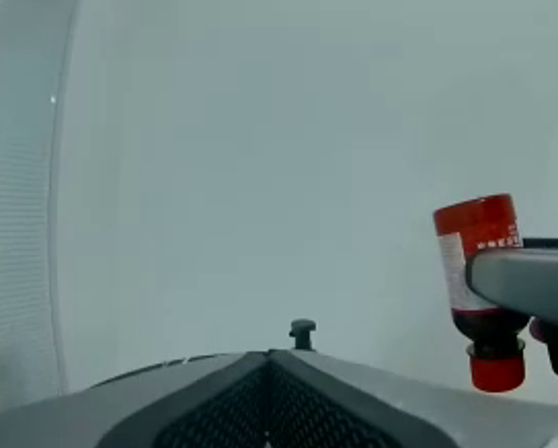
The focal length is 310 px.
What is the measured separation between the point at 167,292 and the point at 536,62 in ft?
4.298

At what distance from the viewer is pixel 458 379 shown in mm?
682

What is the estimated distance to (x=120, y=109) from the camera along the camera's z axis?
3.876 feet

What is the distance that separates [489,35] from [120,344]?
1673 millimetres

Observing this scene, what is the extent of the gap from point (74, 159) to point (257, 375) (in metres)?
1.266

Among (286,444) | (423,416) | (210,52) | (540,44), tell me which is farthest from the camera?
(210,52)

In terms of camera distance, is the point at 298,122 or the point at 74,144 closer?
the point at 298,122

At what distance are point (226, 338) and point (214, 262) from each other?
0.813 ft

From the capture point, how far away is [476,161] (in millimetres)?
655

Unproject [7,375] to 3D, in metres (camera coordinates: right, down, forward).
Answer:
(-0.965, 0.571, 0.849)

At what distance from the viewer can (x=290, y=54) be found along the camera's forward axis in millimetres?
838

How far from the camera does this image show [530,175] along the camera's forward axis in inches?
23.77

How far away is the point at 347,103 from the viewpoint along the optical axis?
0.777 m

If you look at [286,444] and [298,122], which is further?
[298,122]

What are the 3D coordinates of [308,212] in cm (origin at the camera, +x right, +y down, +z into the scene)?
(8.1, -3.0, 83.8)

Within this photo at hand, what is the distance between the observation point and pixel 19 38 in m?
0.785

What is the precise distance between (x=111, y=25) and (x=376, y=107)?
46.82 inches

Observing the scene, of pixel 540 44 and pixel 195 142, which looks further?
pixel 195 142

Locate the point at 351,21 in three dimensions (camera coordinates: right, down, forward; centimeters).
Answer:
(21.0, -56.6, 75.3)

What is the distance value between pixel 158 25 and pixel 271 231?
0.979m

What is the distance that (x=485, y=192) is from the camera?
651mm

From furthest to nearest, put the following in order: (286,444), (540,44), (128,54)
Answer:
1. (128,54)
2. (540,44)
3. (286,444)

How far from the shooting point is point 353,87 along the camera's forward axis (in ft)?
2.516
